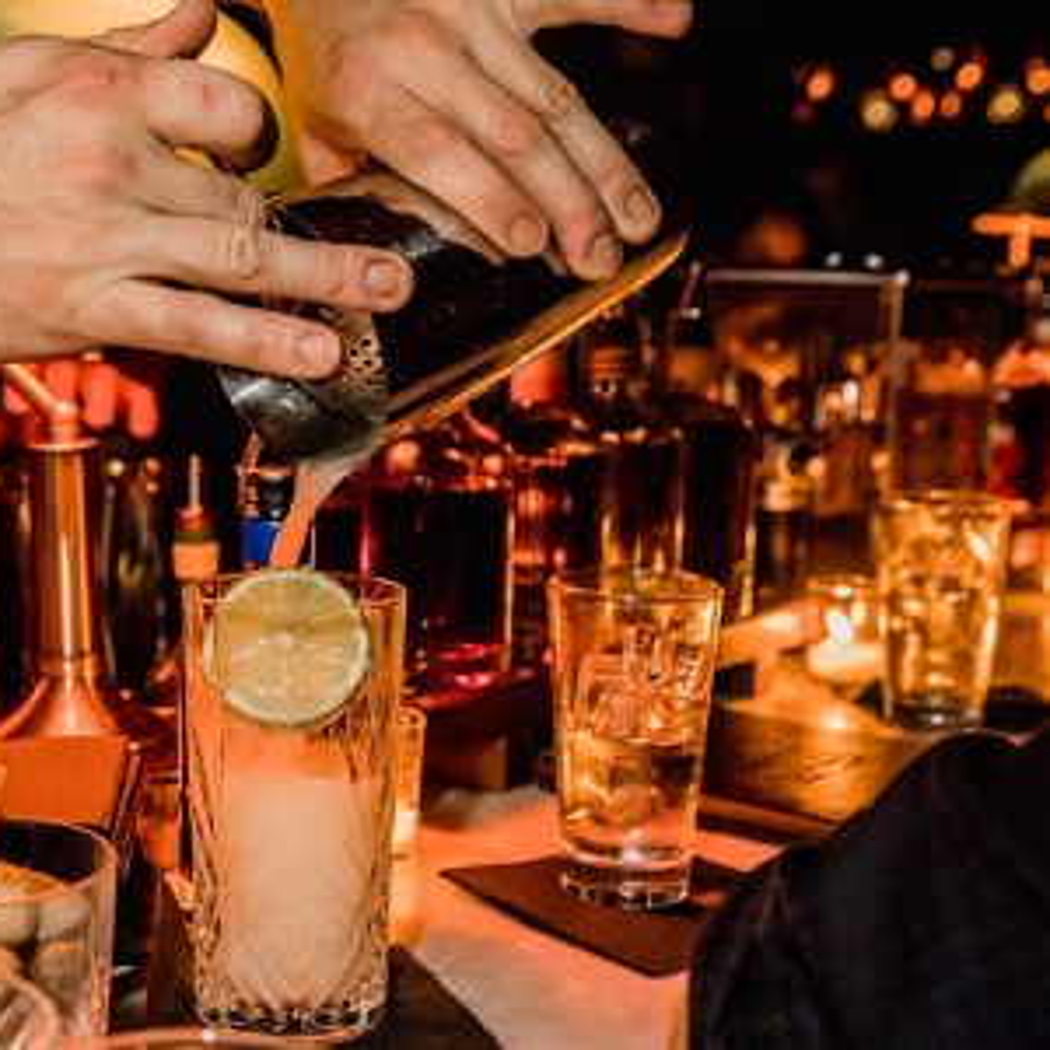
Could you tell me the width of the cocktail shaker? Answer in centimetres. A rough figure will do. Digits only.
8

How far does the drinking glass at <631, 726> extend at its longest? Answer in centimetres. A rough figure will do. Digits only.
13

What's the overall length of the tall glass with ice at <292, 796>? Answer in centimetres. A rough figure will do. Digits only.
16

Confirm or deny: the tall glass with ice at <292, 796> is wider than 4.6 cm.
yep

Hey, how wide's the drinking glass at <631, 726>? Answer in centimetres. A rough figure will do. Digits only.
6

